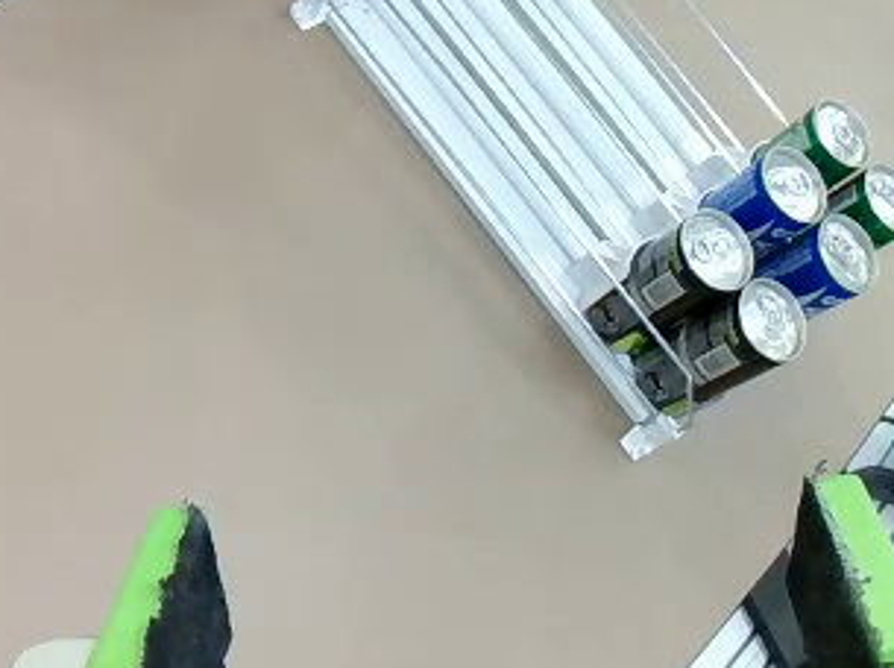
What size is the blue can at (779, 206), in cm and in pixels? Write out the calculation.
Real size ≈ 5.3 cm
Edges: (744, 171), (804, 231)
Size in pixels = √((804 - 744)² + (231 - 171)²) = 85 px
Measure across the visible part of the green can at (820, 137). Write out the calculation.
Real size ≈ 5.0 cm
Edges: (800, 117), (854, 171)
Size in pixels = √((854 - 800)² + (171 - 117)²) = 76 px
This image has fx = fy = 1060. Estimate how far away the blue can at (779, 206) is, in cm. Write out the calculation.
Distance from the camera = focal length × real size / size in pixels = 1060 × 5.3 / 85 = 66.1 cm
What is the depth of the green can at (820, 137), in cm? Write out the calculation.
Distance from the camera = focal length × real size / size in pixels = 1060 × 5.0 / 76 = 69.7 cm
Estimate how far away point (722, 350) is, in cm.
60.7
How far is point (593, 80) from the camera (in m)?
0.784
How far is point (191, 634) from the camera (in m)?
0.124
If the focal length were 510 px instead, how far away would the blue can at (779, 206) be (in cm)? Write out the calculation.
Distance from the camera = focal length × real size / size in pixels = 510 × 5.3 / 85 = 31.8 cm
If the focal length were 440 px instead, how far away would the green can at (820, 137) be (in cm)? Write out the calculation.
Distance from the camera = focal length × real size / size in pixels = 440 × 5.0 / 76 = 28.9 cm
